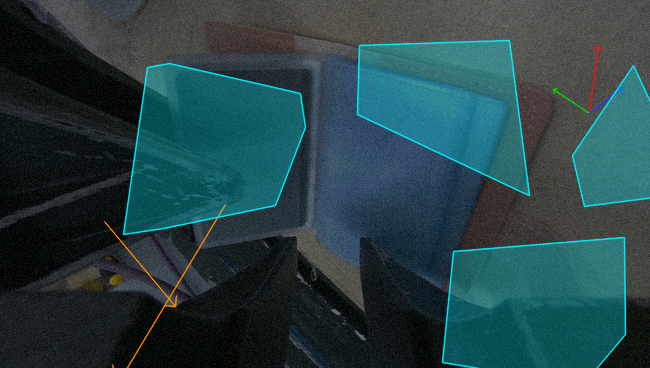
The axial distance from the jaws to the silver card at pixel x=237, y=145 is 1.1 in.
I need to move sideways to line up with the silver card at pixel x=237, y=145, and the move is 1.5 in left.
